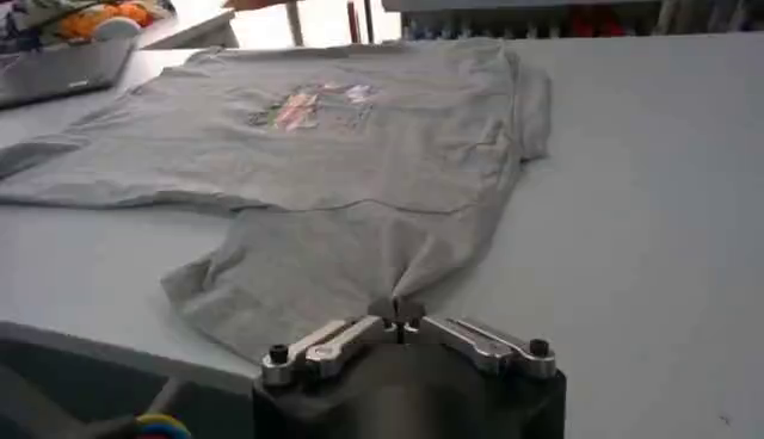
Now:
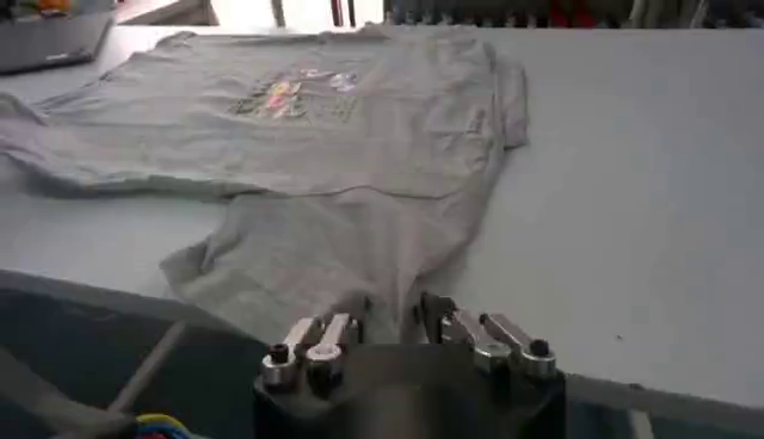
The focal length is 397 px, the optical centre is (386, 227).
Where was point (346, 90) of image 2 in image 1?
[362, 101]
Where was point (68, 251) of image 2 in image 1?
[78, 267]
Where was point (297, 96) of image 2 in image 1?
[313, 107]
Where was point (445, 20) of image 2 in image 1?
[465, 33]
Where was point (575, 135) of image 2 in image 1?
[603, 146]
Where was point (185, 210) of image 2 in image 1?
[195, 225]
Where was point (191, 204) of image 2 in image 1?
[201, 219]
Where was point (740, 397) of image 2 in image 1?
out of view
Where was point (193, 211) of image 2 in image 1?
[203, 227]
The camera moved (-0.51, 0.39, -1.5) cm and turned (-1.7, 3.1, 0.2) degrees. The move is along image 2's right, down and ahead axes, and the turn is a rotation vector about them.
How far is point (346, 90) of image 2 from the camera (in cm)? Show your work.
Same point in image 1: (362, 101)
Lens distortion: small
Corrected for the turn = (362, 101) rotated by (1.7, -3.1, -0.2) degrees = (340, 87)
Disparity in x = 340 - 346 = -6 px, too small to triangulate
Depth ≈ 44.8 cm
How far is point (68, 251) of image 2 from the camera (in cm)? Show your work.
Same point in image 1: (78, 267)
Lens distortion: small
Corrected for the turn = (78, 267) rotated by (1.7, -3.1, -0.2) degrees = (43, 258)
Disparity in x = 43 - 68 = -25 px
Pixels from centre = 43 - 386 = -343 px
Depth = (focal length * move right - pixels from centre * move ahead) / disparity = (397 * (-0.51) - (-343) * (-1.5)) / (-25) = (-202.47 - 514.5) / (-25) = -716.97 / (-25) = 28.7 cm
